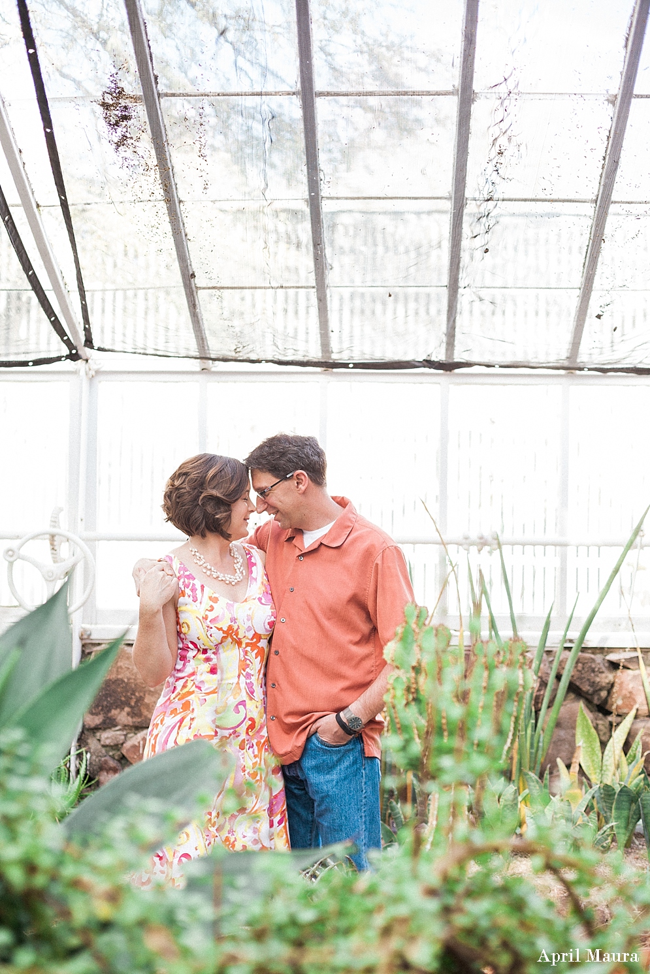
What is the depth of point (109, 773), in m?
3.340
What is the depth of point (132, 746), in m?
3.289
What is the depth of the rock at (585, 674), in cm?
338.3
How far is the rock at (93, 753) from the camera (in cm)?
335.2
